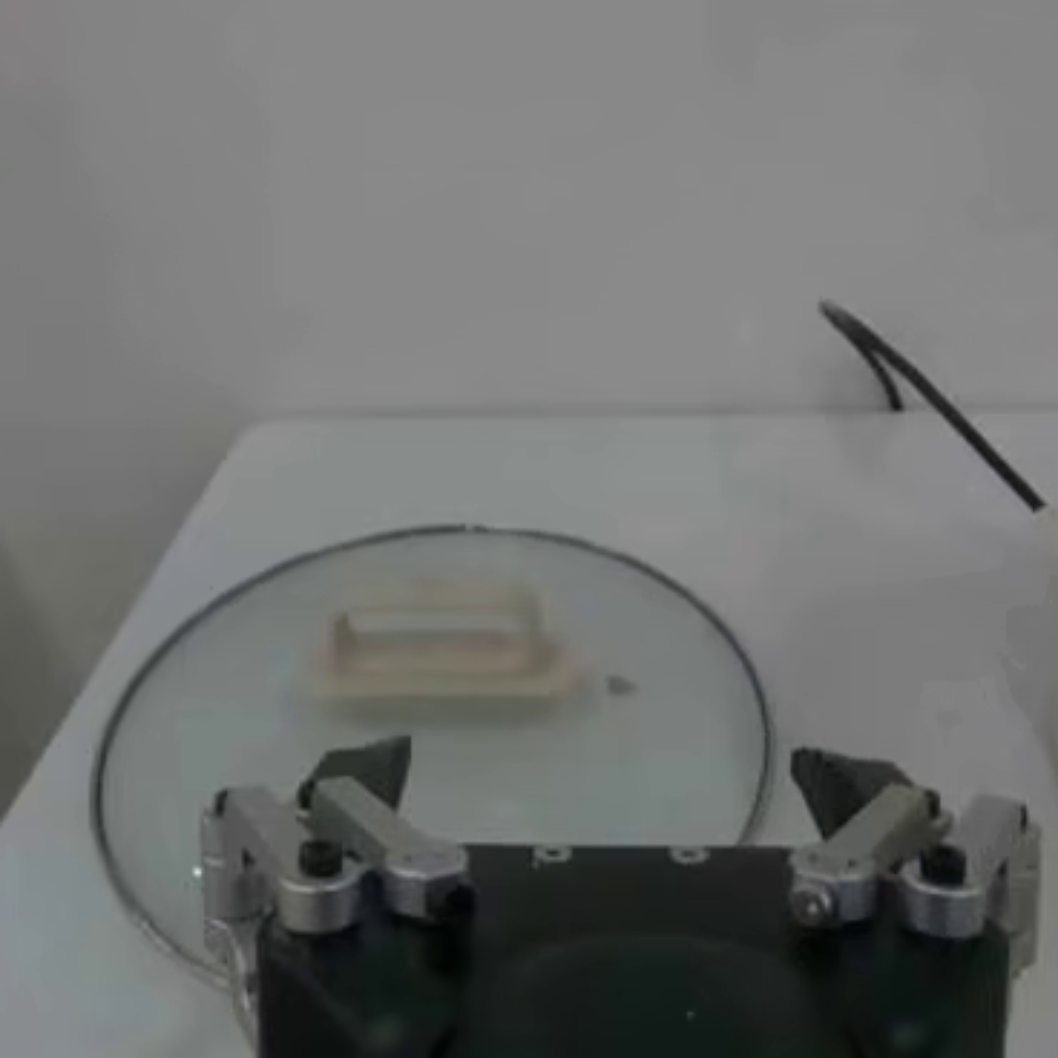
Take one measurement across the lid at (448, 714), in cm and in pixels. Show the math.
True size: about 27.8 cm
Edge pixels: (95, 802), (734, 644)
Apparent size = sqrt((734 - 95)^2 + (802 - 644)^2) = 658 px
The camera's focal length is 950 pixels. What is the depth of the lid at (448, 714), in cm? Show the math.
Depth = focal length * true size / apparent size = 950 * 27.8 / 658 = 40.1 cm
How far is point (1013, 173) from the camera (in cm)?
56.8
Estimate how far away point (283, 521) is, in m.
0.531
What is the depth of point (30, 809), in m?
0.367
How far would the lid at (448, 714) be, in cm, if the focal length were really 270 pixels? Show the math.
Depth = focal length * true size / apparent size = 270 * 27.8 / 658 = 11.4 cm
